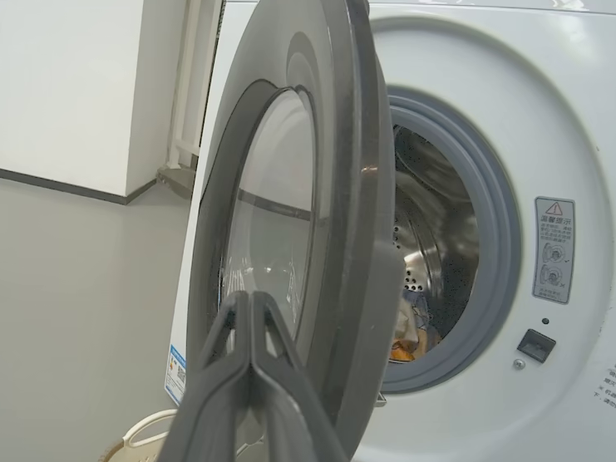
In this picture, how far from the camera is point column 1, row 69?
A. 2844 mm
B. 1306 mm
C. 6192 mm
B
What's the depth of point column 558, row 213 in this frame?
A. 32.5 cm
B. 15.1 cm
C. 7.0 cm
A
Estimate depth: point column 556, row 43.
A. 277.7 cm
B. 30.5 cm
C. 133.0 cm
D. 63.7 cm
B
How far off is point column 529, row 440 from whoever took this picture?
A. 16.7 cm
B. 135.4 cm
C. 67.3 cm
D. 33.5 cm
D
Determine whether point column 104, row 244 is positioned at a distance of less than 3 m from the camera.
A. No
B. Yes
B
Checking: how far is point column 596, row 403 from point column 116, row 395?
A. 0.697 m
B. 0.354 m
A
